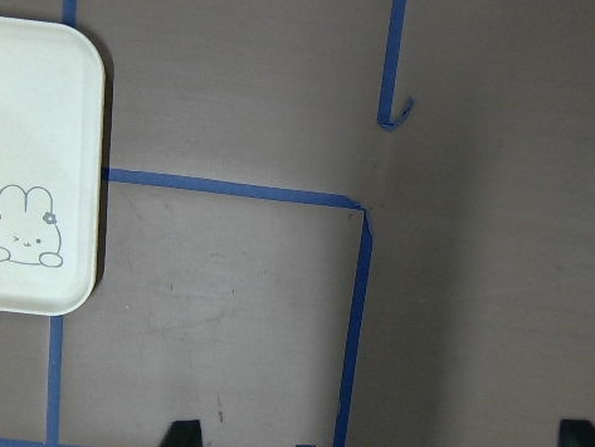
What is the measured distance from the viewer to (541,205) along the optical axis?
45.2 cm

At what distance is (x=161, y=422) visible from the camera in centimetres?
50.1

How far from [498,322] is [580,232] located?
9.9 cm

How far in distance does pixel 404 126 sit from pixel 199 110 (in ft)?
0.515

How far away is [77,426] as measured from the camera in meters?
0.504

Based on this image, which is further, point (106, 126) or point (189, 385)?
point (189, 385)

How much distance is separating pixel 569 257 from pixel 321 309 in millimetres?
206

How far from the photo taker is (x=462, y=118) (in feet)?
1.450

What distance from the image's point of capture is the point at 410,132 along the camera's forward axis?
1.462ft

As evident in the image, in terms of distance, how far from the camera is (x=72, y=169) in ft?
1.513

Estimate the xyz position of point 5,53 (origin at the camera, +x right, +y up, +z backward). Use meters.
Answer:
(-0.215, 0.125, -0.446)

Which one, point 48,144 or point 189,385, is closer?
point 48,144

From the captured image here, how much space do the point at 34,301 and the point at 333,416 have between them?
0.261m

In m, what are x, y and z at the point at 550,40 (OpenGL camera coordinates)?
(0.191, 0.138, -0.428)

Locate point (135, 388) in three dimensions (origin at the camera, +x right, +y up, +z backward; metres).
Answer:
(-0.134, -0.137, -0.495)

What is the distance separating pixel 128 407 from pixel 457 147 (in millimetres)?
343

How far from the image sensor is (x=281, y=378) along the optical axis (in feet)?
1.604

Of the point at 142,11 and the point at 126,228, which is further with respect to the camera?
the point at 126,228

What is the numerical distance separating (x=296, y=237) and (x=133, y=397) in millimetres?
192

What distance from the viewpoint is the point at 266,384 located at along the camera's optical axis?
1.609 ft

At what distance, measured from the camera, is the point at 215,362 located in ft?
1.602
